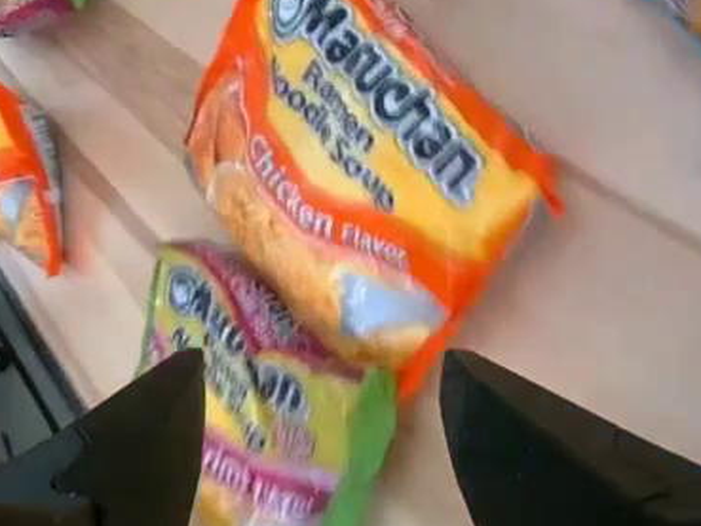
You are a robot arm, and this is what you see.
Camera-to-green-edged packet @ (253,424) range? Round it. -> Approx. 22 centimetres.
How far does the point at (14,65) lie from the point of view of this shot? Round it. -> Approx. 41 centimetres.
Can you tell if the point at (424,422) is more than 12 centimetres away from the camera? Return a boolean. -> True
